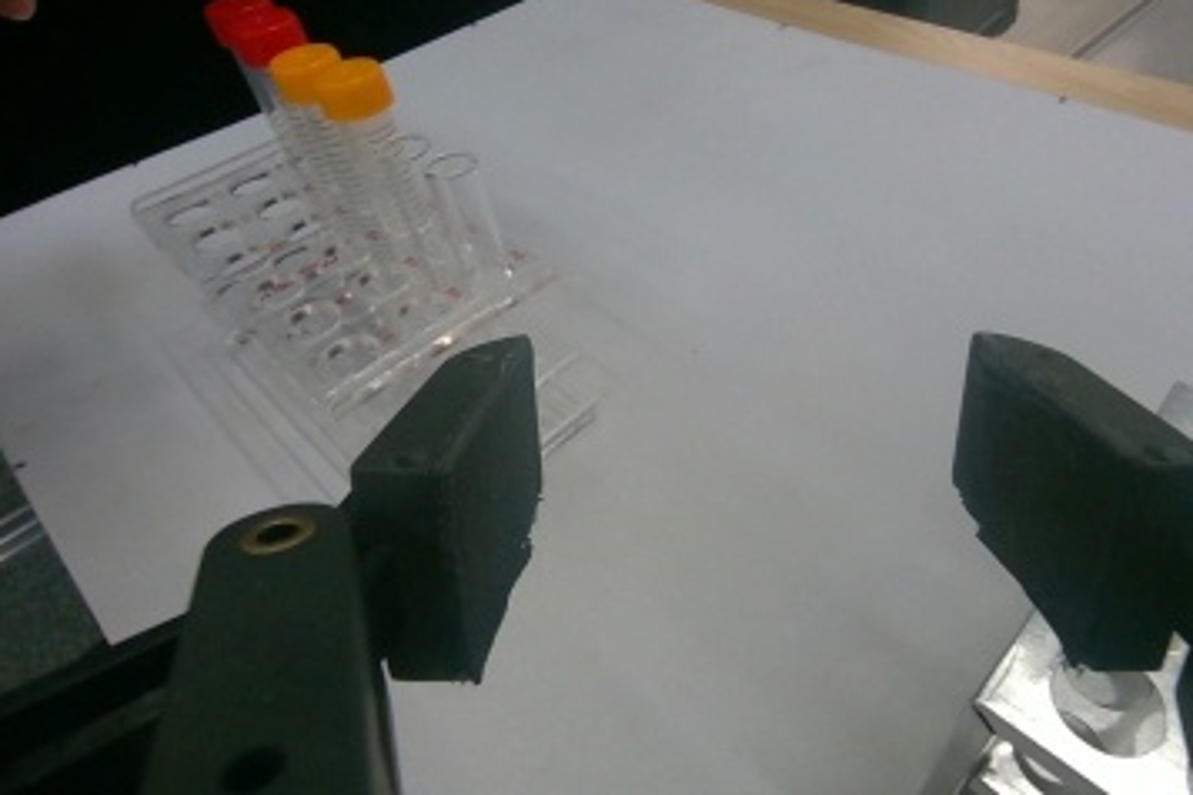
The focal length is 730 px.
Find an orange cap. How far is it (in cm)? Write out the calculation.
Position in the image: (352, 88)
Endpoints: (322, 103), (384, 78)
Size in the image = √((384 - 322)² + (103 - 78)²) = 67 px
Real size ≈ 1.9 cm
Distance from the camera = focal length × real size / size in the image = 730 × 1.9 / 67 = 20.7 cm
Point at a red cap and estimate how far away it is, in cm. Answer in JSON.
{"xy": [262, 31], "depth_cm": 23.1}
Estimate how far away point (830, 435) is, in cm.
26.4
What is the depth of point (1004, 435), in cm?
9.0
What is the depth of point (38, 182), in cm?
71.2
